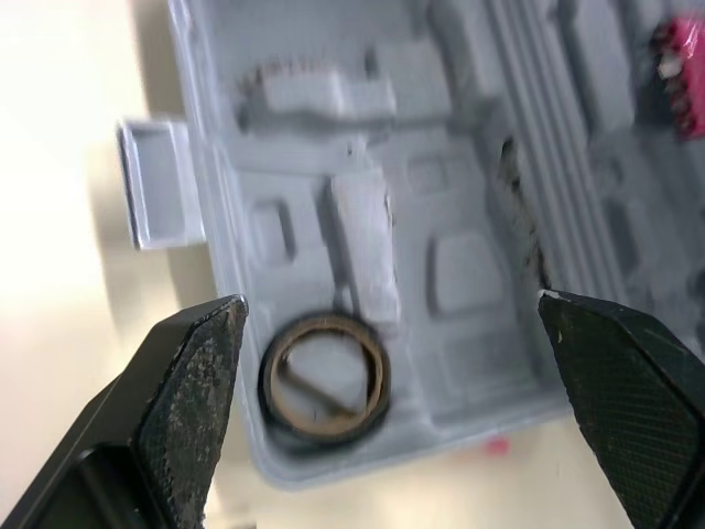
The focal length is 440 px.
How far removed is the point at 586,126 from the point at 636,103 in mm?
24

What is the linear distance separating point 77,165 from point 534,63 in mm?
164

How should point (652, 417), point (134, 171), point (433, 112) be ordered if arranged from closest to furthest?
1. point (652, 417)
2. point (134, 171)
3. point (433, 112)

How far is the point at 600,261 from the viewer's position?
14.9cm

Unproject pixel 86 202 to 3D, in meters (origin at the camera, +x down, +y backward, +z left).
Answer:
(-0.021, -0.143, 0.090)

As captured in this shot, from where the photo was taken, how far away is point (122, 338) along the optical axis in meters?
0.14

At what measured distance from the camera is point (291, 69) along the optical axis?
0.465 ft

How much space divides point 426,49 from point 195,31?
0.08 meters

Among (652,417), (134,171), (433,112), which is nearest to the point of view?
(652,417)

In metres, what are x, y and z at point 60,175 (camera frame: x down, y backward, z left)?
(-0.030, -0.142, 0.098)

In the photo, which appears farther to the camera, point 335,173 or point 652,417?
point 335,173

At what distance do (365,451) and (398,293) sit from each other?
0.05 meters

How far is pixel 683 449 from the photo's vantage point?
6.0 centimetres

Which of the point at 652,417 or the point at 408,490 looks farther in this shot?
the point at 408,490

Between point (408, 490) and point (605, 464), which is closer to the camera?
point (605, 464)

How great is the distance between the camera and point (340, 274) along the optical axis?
0.461 feet

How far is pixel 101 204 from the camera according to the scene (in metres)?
0.14

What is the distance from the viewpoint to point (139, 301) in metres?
0.14

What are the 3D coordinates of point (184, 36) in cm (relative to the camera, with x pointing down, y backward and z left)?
(-7.3, -13.6, 5.4)

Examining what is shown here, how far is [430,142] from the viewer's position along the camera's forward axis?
6.23 inches

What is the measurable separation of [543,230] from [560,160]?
0.03m

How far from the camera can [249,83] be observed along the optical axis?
151mm
